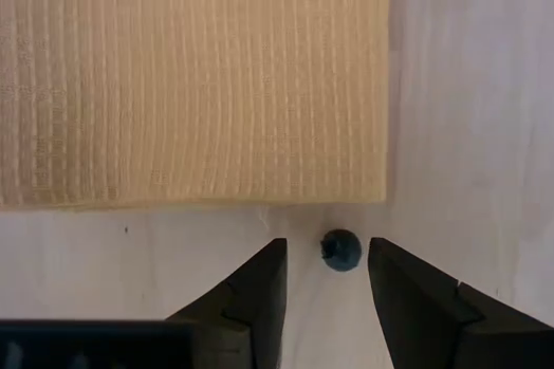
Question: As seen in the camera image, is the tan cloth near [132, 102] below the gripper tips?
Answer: No.

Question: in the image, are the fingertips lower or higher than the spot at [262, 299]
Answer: Higher.

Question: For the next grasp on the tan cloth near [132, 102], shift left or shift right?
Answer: Left.

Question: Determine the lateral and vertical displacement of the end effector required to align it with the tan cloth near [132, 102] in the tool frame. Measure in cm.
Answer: 5.6 centimetres left / 4.6 centimetres up.

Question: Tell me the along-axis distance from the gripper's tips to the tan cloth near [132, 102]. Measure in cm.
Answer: About 0.6 centimetres.

